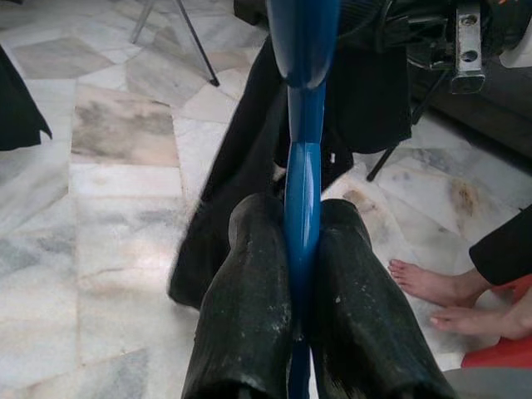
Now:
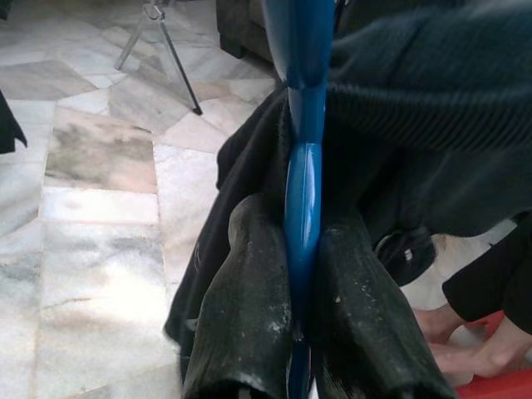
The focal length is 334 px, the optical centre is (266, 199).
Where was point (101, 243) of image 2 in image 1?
[129, 216]
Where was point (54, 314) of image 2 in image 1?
[91, 283]
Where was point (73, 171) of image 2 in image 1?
[97, 148]
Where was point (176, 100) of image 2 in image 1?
[193, 72]
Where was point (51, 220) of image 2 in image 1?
[80, 196]
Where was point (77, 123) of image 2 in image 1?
[98, 100]
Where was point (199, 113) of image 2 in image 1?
[217, 84]
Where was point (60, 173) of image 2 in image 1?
[85, 150]
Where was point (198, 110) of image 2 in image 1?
[215, 81]
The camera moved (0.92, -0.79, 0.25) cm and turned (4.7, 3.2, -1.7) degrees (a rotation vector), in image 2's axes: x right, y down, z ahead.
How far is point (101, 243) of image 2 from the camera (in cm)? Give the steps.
In image 1: (129, 216)
Lens distortion: small
With the camera's turn undone = (129, 216) rotated by (-4.7, -3.2, 1.7) degrees = (105, 240)
Disparity in x = 105 - 101 = 4 px, too small to triangulate
Depth: about 84.2 cm
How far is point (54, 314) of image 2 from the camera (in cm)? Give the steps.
In image 1: (91, 283)
Lens distortion: small
With the camera's turn undone = (91, 283) rotated by (-4.7, -3.2, 1.7) degrees = (59, 310)
Disparity in x = 59 - 54 = 5 px, too small to triangulate
Depth: about 71.6 cm
